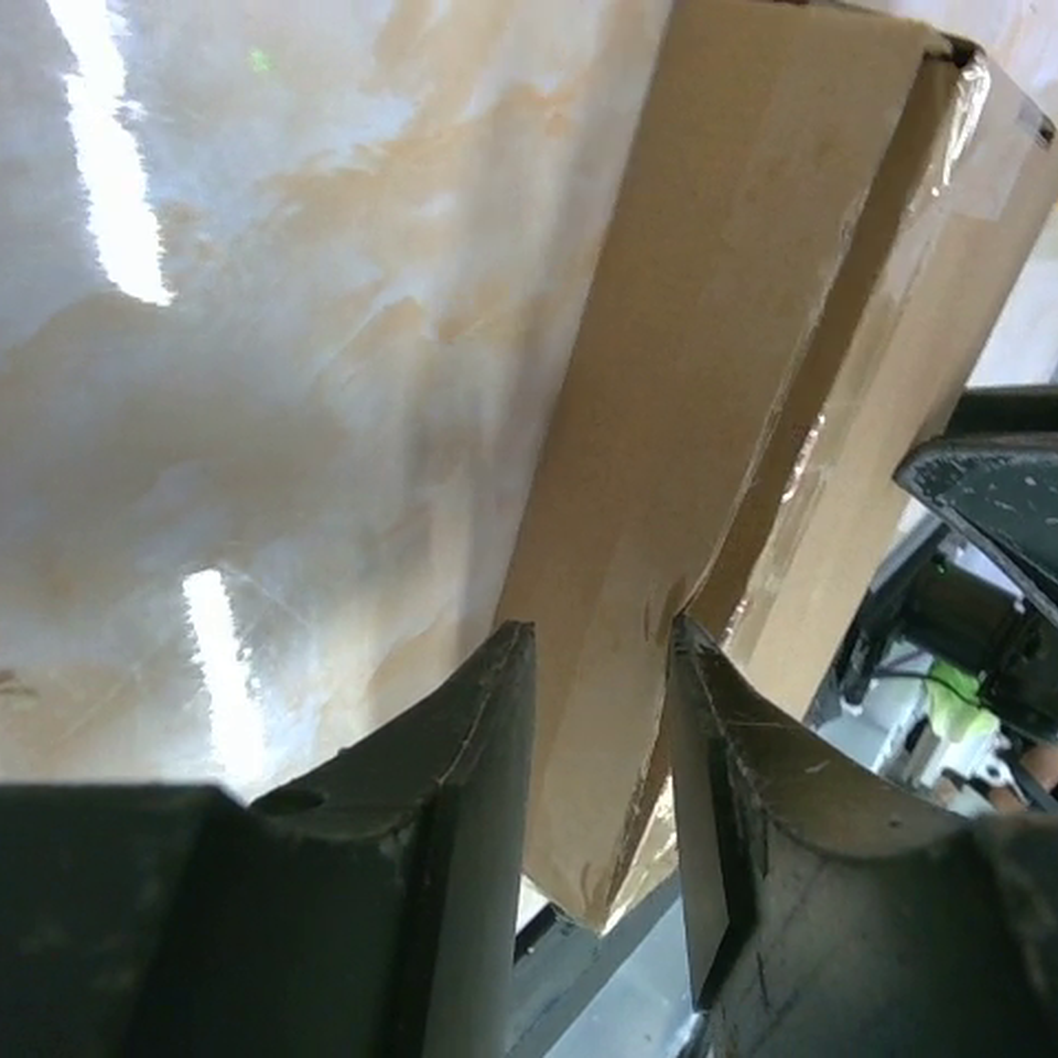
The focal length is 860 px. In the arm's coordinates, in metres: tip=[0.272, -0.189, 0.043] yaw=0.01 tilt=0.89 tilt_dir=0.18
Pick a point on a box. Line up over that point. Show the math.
Box: at (757, 265)
Spot straight below the gripper: (454, 550)
Error right in the image ≈ 0.041 m
Error up in the image ≈ 0.054 m
Image right, in the arm's axes = (cos(yaw), sin(yaw)) = (cos(0.01), sin(0.01)) = (1.000, 0.010)
Image up, in the arm's axes = (-sin(yaw), cos(yaw)) = (-0.010, 1.000)
Move = error right * image right + error up * image up = 0.041 * (1.000, 0.010) + 0.054 * (-0.010, 1.000) = (0.040, 0.054) m
New position = tip + move = (0.272, -0.189) + (0.040, 0.054) = (0.312, -0.135) m
Distance to move = sqrt(0.040^2 + 0.054^2) = 0.067 m
Lined up already (within 0.02 m)? 0.067 >= 0.02, so no
